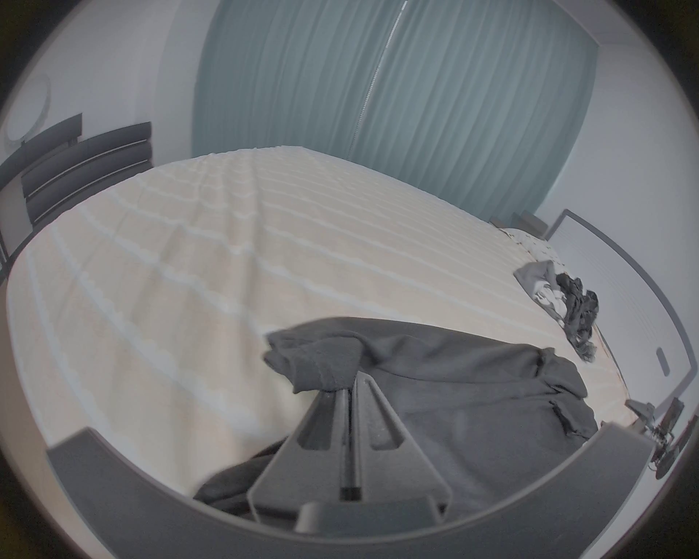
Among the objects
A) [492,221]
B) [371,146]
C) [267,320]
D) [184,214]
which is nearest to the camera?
[267,320]

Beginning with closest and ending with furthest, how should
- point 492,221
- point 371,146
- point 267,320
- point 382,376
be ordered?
point 382,376 → point 267,320 → point 371,146 → point 492,221

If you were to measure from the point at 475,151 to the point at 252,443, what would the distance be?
1753mm

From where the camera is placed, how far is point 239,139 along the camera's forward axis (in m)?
1.199

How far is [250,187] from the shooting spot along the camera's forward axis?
348mm

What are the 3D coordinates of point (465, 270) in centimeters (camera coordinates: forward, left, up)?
(37.6, -25.9, 1.8)

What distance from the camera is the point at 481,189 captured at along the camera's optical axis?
1.232 meters

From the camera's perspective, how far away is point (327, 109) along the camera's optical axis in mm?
1059

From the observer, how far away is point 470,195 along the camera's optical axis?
128.2 centimetres

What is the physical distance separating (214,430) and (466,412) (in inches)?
7.77

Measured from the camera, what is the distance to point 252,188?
0.345 metres

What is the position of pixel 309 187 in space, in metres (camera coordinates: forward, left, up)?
(0.453, 0.099, 0.236)

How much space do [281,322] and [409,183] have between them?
4.886 ft

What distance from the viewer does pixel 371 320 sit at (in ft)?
0.591

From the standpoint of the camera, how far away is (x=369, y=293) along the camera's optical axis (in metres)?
0.236

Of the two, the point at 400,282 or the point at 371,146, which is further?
the point at 371,146

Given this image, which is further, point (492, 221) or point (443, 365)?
point (492, 221)

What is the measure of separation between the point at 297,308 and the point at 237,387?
9.4cm

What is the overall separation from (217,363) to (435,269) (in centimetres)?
34.8

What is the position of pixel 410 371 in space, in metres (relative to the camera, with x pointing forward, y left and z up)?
(0.149, -0.054, -0.080)

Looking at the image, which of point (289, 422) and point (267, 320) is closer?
point (289, 422)

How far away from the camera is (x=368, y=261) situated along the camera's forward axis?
0.931 feet

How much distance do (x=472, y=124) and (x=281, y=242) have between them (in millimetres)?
1595
